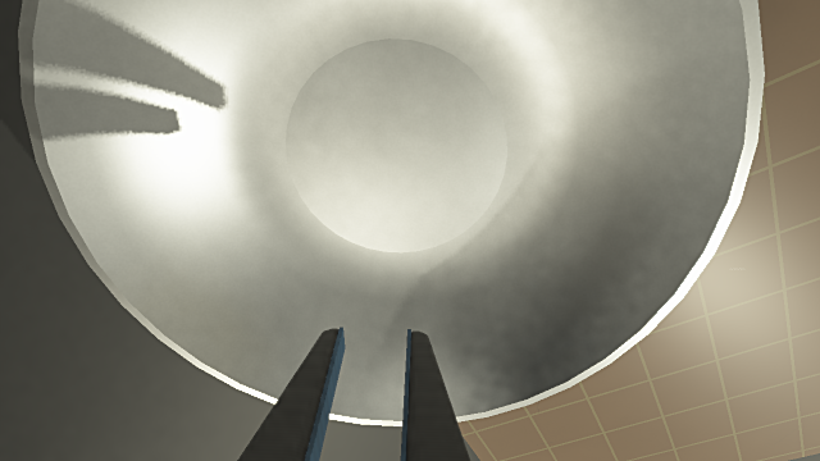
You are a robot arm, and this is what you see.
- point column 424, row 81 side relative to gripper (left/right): right
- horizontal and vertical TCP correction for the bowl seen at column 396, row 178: right 0.1 in, up 0.7 in
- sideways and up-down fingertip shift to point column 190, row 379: left 4.2 in, down 3.8 in
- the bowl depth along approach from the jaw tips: 2.5 in
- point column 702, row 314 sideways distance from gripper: right 5.3 in
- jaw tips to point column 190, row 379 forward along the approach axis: 2.7 in
